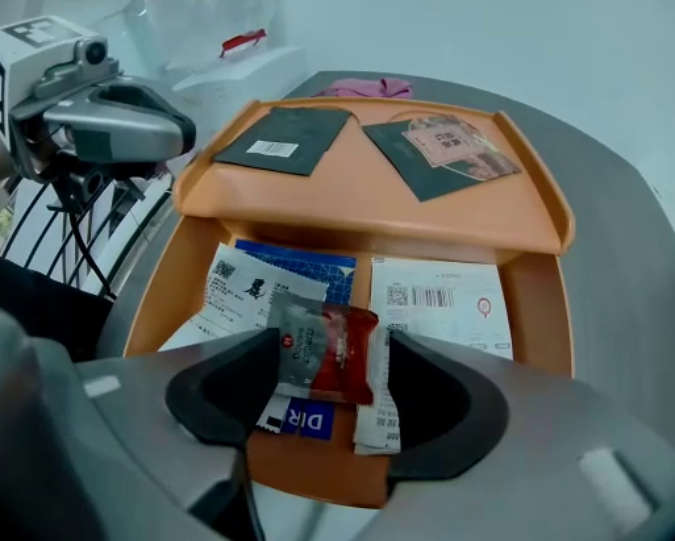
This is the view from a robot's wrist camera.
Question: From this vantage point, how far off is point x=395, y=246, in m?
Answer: Looks like 0.128 m.

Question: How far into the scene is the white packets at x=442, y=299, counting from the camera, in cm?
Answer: It's 12.5 cm away.

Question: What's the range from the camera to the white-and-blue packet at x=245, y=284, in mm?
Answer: The camera is 124 mm from the white-and-blue packet at x=245, y=284.

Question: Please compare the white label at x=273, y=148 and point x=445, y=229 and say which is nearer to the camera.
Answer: Going with point x=445, y=229.

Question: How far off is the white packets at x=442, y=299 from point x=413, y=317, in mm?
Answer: About 24 mm.

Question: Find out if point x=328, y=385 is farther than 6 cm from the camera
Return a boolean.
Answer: True

